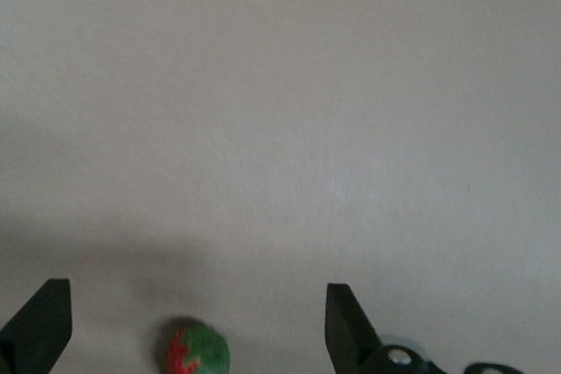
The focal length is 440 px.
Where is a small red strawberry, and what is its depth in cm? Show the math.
Position in the image: (198, 354)
Edges: (168, 358), (228, 358)
Size in the image = 228 - 168 = 60 px
Physical size ≈ 3.0 cm
Depth = focal length · physical size / size in the image = 440 · 3.0 / 60 = 22.0 cm
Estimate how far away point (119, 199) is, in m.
0.220
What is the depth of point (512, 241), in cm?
27.2
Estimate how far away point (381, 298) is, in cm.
25.1
